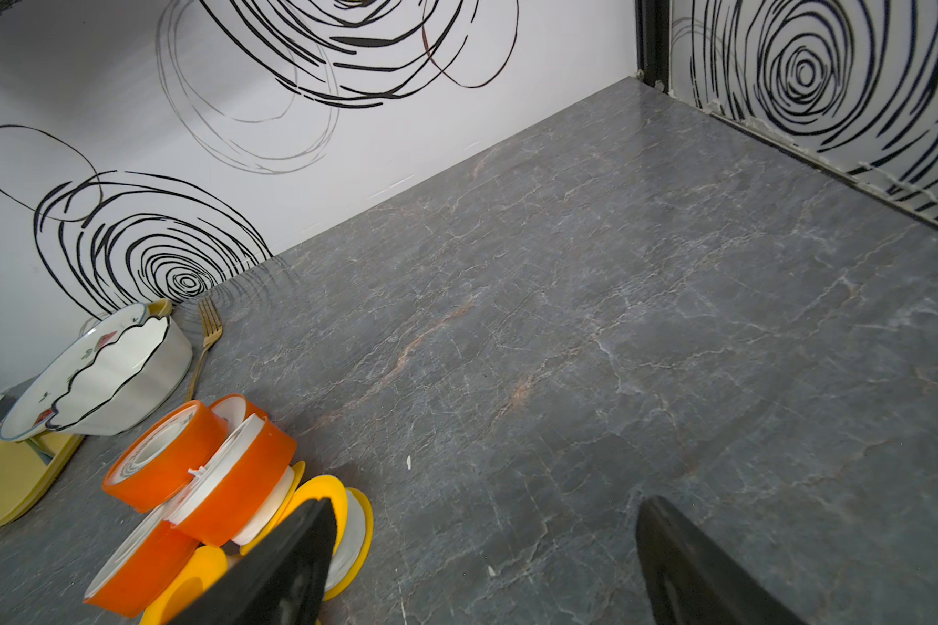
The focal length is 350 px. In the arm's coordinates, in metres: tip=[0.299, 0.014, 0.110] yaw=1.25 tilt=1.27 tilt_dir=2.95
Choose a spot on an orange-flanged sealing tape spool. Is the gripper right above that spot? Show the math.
Orange-flanged sealing tape spool: at (150, 474)
Spot straight below the gripper: (572, 587)
Error right in the image ~ -0.259 m
Error up in the image ~ 0.062 m
Image right, in the arm's axes = (cos(yaw), sin(yaw)) = (cos(1.25), sin(1.25)) = (0.315, 0.949)
Image up, in the arm's axes = (-sin(yaw), cos(yaw)) = (-0.949, 0.315)
Move = error right * image right + error up * image up = -0.259 * (0.315, 0.949) + 0.062 * (-0.949, 0.315) = (-0.140, -0.226) m
Target = tip + move = (0.299, 0.014) + (-0.140, -0.226) = (0.159, -0.212) m
Length of the move = sqrt((-0.140)**2 + (-0.226)**2) = 0.266 m
Lined up (within 0.02 m)? 0.266 >= 0.02, so no
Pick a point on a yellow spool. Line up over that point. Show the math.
Yellow spool: at (206, 568)
Spot straight below the gripper: (572, 587)
Error right in the image ~ -0.217 m
Error up in the image ~ 0.015 m
Image right, in the arm's axes = (cos(yaw), sin(yaw)) = (cos(1.25), sin(1.25)) = (0.315, 0.949)
Image up, in the arm's axes = (-sin(yaw), cos(yaw)) = (-0.949, 0.315)
Move = error right * image right + error up * image up = -0.217 * (0.315, 0.949) + 0.015 * (-0.949, 0.315) = (-0.083, -0.201) m
Target = tip + move = (0.299, 0.014) + (-0.083, -0.201) = (0.216, -0.187) m
Length of the move = sqrt((-0.083)**2 + (-0.201)**2) = 0.217 m
Already lined up (within 0.02 m)? 0.217 >= 0.02, so no
